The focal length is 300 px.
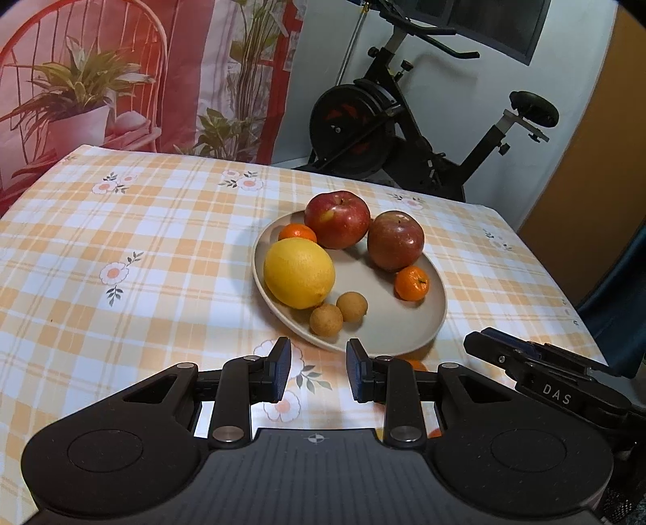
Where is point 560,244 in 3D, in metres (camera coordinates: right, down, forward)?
(0.699, -0.084, 0.652)

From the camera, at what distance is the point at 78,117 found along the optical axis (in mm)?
380

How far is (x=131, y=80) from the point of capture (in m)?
0.439

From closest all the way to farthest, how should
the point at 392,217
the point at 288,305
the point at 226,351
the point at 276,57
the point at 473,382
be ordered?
the point at 473,382 < the point at 226,351 < the point at 288,305 < the point at 392,217 < the point at 276,57

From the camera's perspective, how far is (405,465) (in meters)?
0.049

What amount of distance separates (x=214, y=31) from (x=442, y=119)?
3.646ft

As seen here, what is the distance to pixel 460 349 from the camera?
0.275 m

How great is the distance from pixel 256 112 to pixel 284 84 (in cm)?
15.2

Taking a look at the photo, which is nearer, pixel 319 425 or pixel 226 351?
pixel 319 425

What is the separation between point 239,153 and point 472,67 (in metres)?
1.115

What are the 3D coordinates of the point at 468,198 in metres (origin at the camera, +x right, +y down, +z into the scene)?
(0.740, -0.366, 1.306)

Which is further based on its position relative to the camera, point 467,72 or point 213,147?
point 467,72

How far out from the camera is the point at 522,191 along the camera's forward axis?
111.1 cm

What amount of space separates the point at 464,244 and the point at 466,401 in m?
0.413

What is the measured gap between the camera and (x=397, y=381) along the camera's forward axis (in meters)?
0.087

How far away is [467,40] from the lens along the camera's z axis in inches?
37.05

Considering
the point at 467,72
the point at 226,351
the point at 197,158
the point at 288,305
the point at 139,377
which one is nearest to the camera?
the point at 139,377

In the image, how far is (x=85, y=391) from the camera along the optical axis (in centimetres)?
16.0

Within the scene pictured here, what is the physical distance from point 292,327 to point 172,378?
140 mm

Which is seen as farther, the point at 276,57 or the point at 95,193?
the point at 276,57

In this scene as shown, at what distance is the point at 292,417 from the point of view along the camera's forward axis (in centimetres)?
19.6

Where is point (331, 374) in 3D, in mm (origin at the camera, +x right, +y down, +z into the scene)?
(12, 79, 230)

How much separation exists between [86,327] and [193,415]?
192 mm
